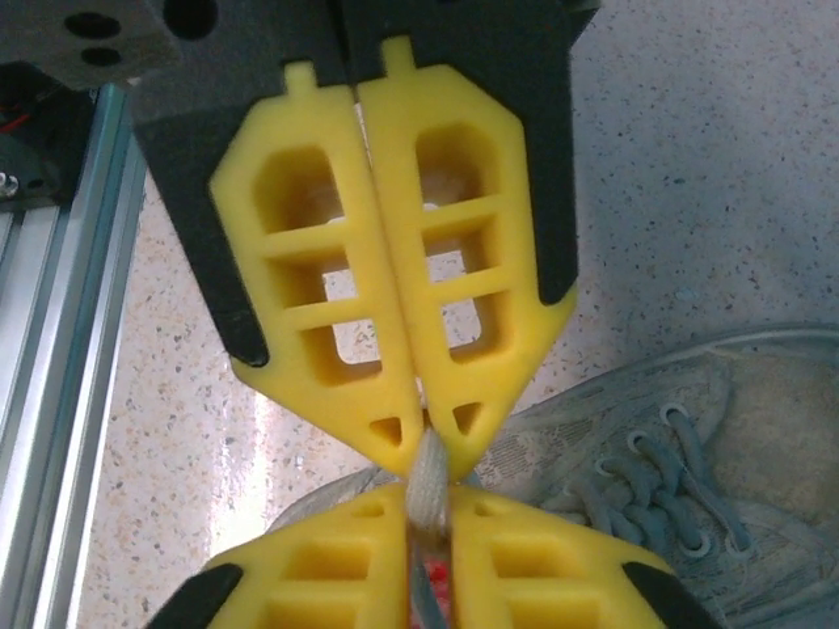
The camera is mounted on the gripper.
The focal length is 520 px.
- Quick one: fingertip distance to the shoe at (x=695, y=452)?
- 11.1 cm
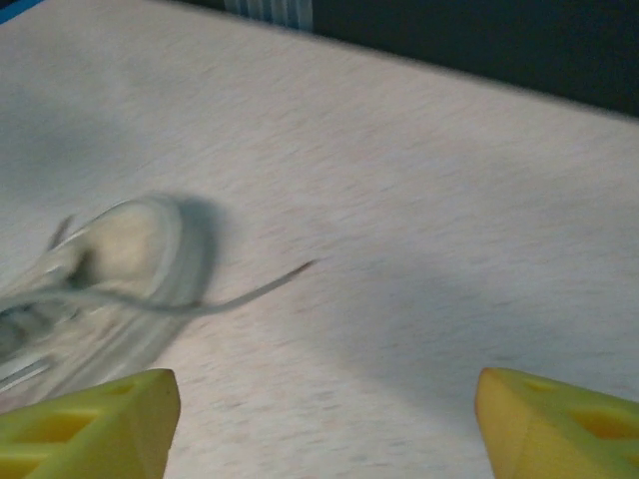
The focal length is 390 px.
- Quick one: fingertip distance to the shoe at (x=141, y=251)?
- 21.4 cm
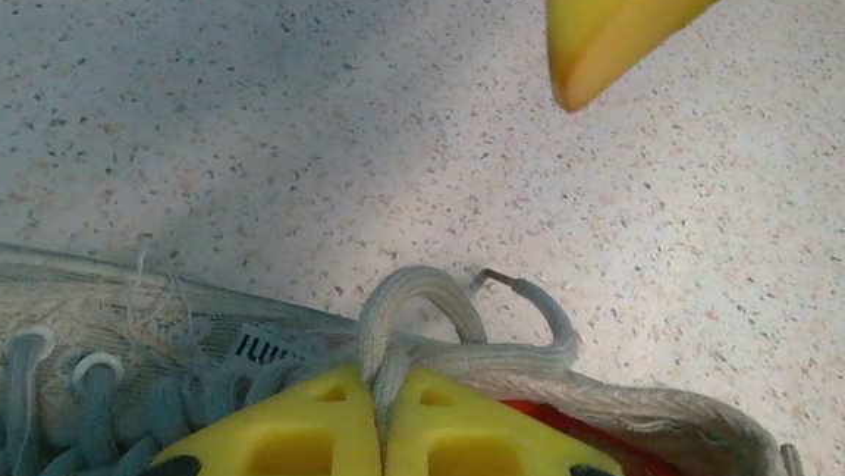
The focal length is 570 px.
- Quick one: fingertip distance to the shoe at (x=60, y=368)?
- 6.4 cm
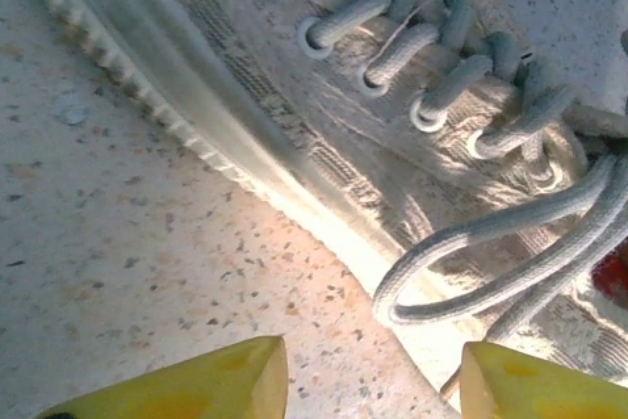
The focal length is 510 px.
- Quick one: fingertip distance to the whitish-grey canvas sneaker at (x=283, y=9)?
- 7.3 cm
